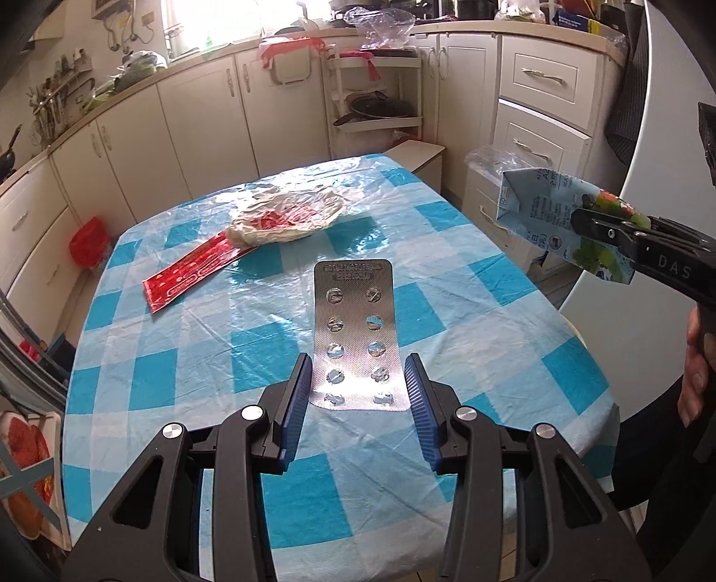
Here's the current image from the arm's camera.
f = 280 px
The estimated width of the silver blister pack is 1.6 inches.
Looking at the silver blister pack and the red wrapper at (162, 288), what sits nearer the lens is the silver blister pack.
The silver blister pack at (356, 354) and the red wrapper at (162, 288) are 9.9 inches apart.
